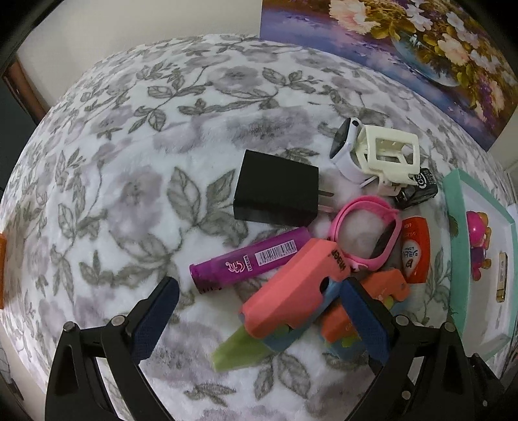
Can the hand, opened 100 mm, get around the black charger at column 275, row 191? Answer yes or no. Yes.
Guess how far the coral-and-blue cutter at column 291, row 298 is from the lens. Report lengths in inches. Depth: 3.9 in.
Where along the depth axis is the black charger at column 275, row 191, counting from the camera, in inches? Somewhere near 4.6 in.
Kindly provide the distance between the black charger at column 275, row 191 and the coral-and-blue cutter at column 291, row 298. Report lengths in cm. Approximately 6.2 cm.
